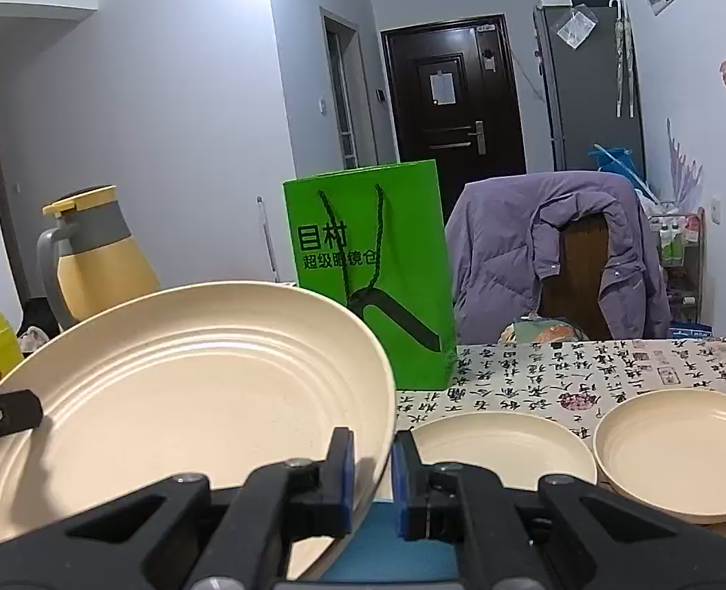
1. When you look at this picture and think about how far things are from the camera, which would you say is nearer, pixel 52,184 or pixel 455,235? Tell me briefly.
Pixel 455,235, it seems.
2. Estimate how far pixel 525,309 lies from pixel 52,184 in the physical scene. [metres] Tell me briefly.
Just about 3.85 metres.
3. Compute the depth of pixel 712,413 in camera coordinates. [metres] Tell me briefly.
It's 0.44 metres away.
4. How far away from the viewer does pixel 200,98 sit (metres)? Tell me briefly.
The camera is 2.94 metres from pixel 200,98.
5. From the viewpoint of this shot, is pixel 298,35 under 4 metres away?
yes
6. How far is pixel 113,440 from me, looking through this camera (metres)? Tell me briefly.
The depth is 0.20 metres.
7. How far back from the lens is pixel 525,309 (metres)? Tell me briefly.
Roughly 1.22 metres from the viewpoint.
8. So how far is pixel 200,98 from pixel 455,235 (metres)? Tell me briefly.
2.33 metres or so.
